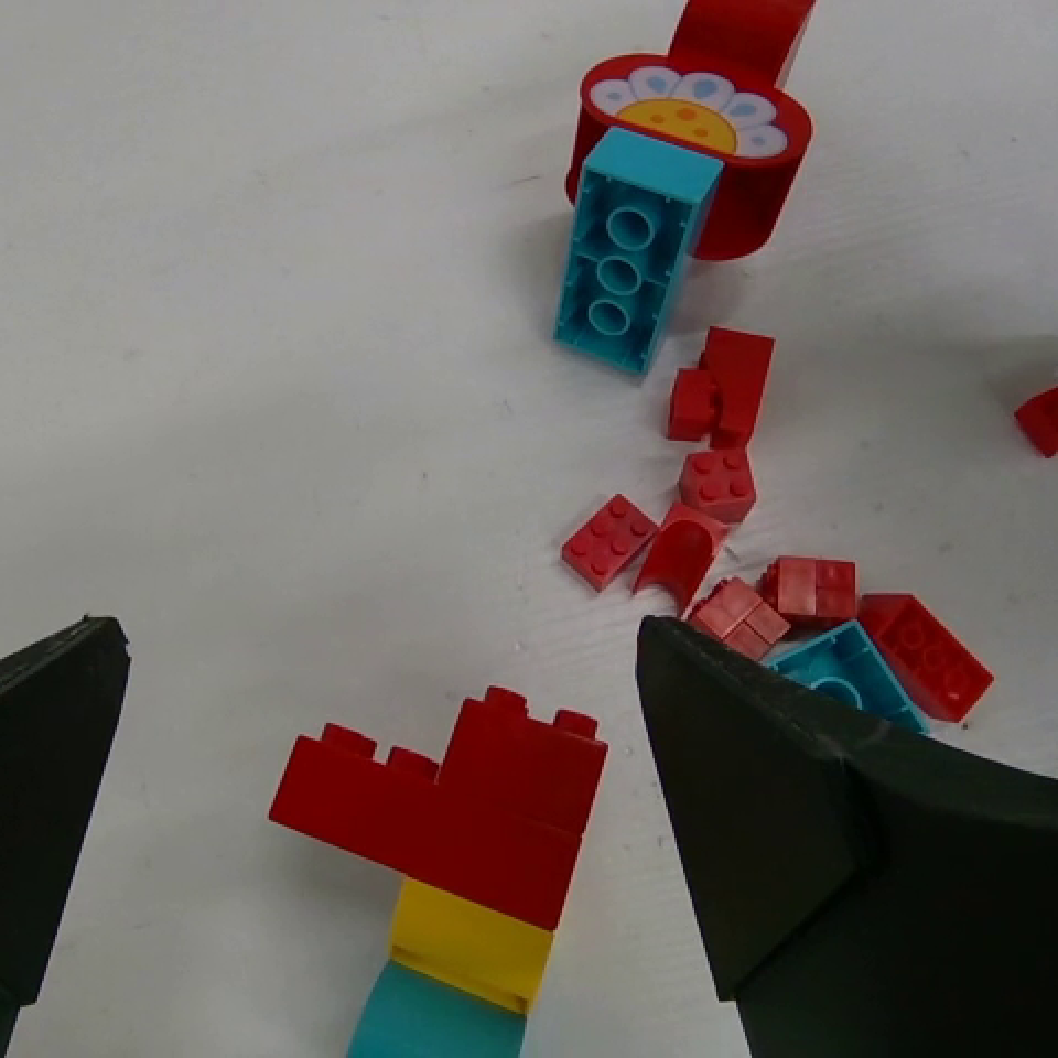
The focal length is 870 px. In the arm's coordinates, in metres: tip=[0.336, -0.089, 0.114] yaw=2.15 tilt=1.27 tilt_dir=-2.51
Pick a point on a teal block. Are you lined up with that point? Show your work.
Teal block: pixel (417, 1015)
Spot straight below the gripper: (447, 730)
Error right in the picture ~ -0.001 m
Error up in the picture ~ -0.065 m
Picture right, in the arm's axes = (cos(yaw), sin(yaw)) = (cos(2.15), sin(2.15)) = (-0.547, 0.837)
Picture up, in the arm's axes = (-sin(yaw), cos(yaw)) = (-0.837, -0.547)
Move = error right * picture right + error up * picture up = -0.001 * (-0.547, 0.837) + (-0.065) * (-0.837, -0.547) = (0.055, 0.035) m
New position = tip + move = (0.336, -0.089) + (0.055, 0.035) = (0.391, -0.054) m
Distance to move = sqrt(0.055**2 + 0.035**2) = 0.065 m
Lined up (within 0.02 m)? 0.065 >= 0.02, so no
